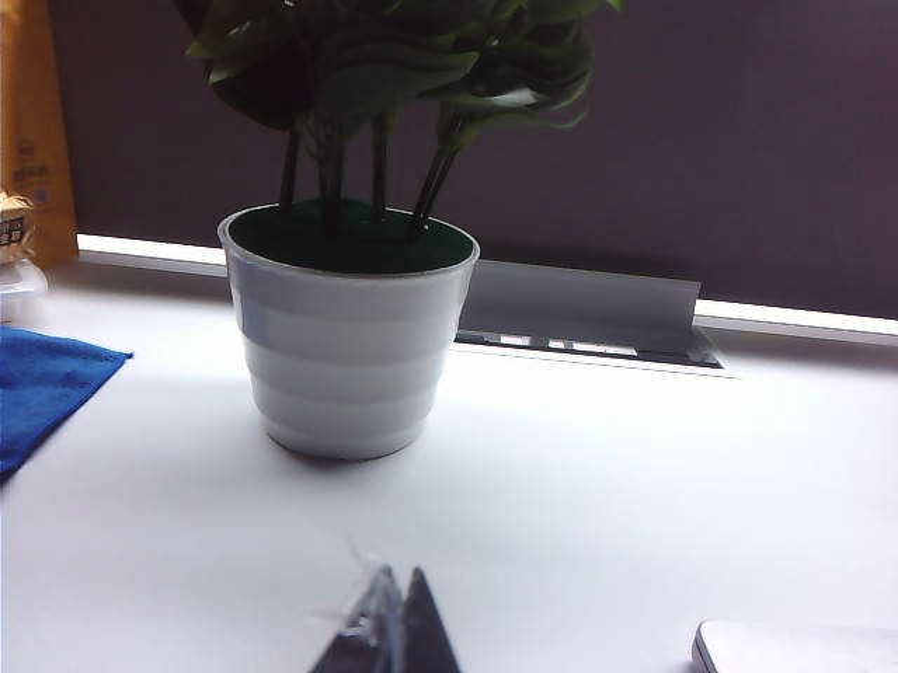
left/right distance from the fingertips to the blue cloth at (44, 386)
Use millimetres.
Left: 284 millimeters.
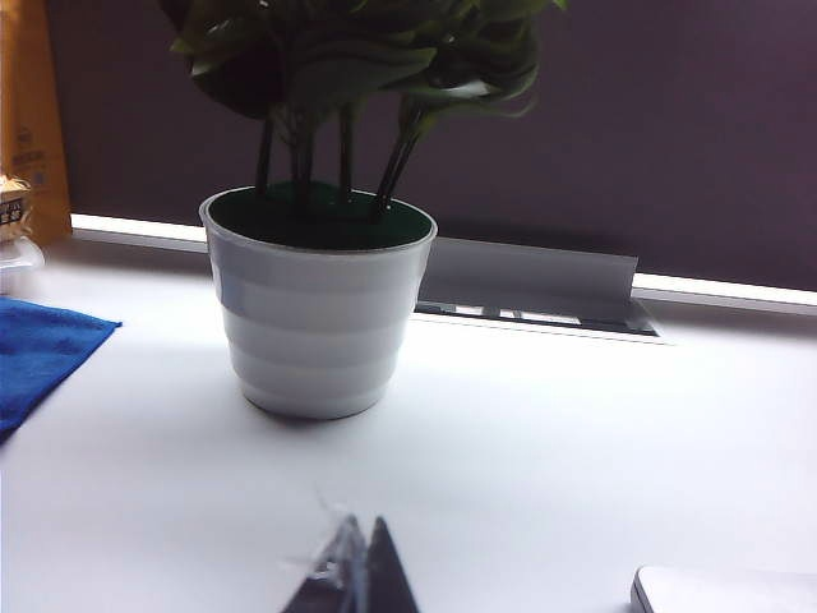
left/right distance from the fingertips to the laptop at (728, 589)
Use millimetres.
Right: 161 millimeters.
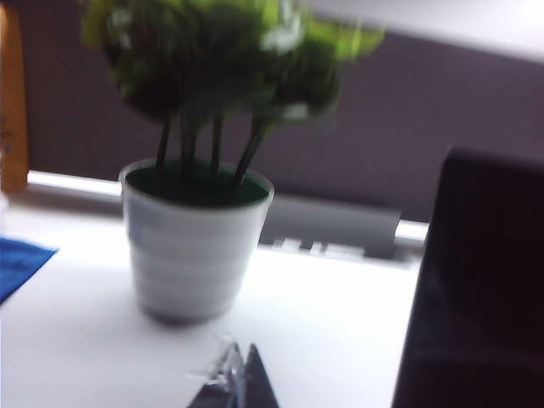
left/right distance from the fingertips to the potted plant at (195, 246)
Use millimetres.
Left: 72 millimeters.
